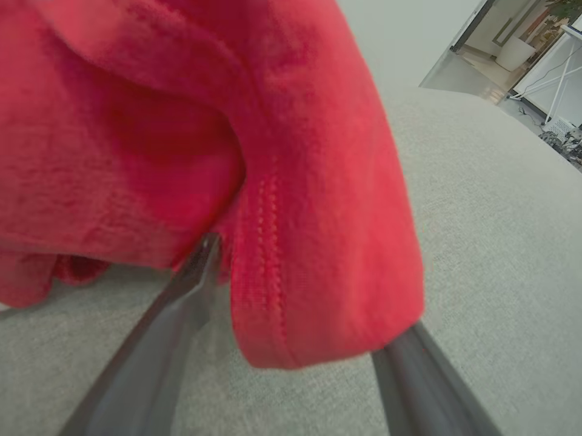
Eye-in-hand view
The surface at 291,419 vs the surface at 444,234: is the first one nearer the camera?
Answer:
Yes.
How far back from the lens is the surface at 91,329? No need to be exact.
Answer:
13 centimeters.
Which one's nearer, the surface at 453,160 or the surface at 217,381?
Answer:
The surface at 217,381.
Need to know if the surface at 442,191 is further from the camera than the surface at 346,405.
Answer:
Yes.
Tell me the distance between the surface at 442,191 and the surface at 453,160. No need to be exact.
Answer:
8 centimeters.
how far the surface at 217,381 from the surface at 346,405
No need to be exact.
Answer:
6 centimeters.
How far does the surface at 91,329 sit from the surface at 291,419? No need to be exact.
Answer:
10 centimeters.
